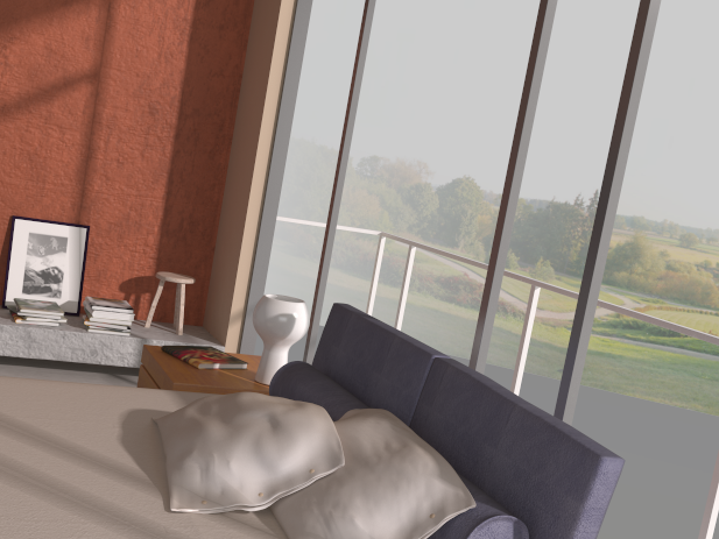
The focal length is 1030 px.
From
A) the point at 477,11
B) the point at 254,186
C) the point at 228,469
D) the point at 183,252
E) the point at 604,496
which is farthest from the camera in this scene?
the point at 477,11

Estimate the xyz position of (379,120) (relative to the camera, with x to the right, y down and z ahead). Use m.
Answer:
(0.43, -3.33, 23.27)

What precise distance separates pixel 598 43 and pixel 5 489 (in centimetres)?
2092

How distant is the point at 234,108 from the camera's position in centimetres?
648

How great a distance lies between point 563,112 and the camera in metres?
22.1

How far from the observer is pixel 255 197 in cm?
602

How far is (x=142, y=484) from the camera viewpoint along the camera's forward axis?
2606 mm

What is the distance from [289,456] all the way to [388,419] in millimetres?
336

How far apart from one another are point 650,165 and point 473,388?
65.1 feet

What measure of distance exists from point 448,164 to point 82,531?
68.8ft

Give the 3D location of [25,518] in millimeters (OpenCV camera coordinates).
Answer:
(-742, 553, 2245)

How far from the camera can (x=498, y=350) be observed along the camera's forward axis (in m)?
22.7

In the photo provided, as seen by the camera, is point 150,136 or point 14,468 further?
point 150,136

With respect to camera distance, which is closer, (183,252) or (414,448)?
(414,448)

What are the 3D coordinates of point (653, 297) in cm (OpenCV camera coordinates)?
(606, 58, 2172)

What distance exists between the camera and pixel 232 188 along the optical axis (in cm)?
637

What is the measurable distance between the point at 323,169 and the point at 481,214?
3797 mm

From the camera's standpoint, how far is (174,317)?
21.0 feet

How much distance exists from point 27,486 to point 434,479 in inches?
38.5

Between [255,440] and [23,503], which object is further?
[255,440]

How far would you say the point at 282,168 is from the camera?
6024 mm

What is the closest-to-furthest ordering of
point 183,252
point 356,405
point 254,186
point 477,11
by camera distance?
point 356,405 → point 254,186 → point 183,252 → point 477,11

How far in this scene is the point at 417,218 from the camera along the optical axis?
23124 mm
